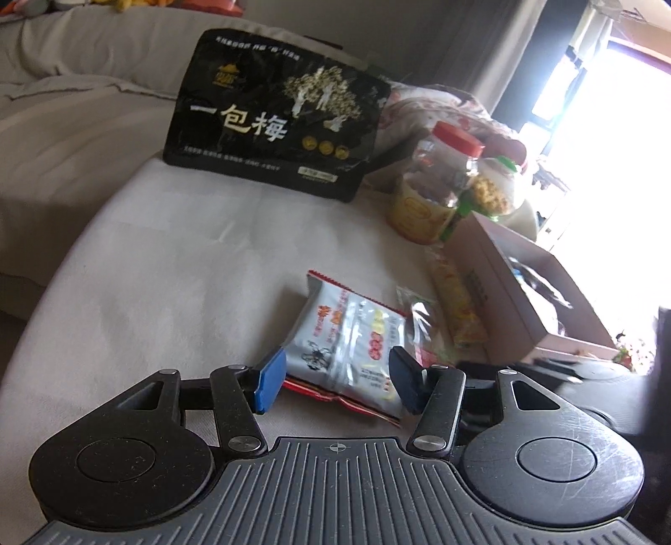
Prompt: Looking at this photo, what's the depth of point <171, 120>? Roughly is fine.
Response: 28 centimeters from the camera.

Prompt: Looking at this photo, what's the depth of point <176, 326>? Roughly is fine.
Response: 18 centimeters from the camera.

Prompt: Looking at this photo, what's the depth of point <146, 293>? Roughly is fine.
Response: 18 centimeters from the camera.

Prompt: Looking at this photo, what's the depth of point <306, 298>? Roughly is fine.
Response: 24 centimeters from the camera.

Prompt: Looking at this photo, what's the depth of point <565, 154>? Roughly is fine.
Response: 207 centimeters from the camera.

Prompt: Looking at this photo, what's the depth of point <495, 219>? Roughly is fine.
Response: 40 centimeters from the camera.

